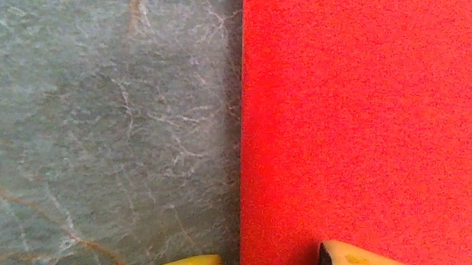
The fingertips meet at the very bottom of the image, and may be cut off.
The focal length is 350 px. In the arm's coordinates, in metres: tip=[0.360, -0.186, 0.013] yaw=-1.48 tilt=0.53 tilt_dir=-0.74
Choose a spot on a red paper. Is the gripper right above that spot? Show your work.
Red paper: pixel (369, 96)
Where the gripper would land: (271, 259)
Gap right in the image ≈ 0.032 m
Gap up in the image ≈ 0.044 m
Image right, in the arm's axes = (cos(yaw), sin(yaw)) = (cos(-1.48), sin(-1.48)) = (0.091, -0.996)
Image up, in the arm's axes = (-sin(yaw), cos(yaw)) = (0.996, 0.091)
Move = gap right × image right + gap up × image up = 0.032 × (0.091, -0.996) + 0.044 × (0.996, 0.091) = (0.047, -0.028) m
Goal = tip + move = (0.360, -0.186) + (0.047, -0.028) = (0.407, -0.214) m
Distance to move = √(0.047² + (-0.028)²) = 0.055 m
Lined up (within 0.02 m)? 0.055 ≥ 0.02, so no
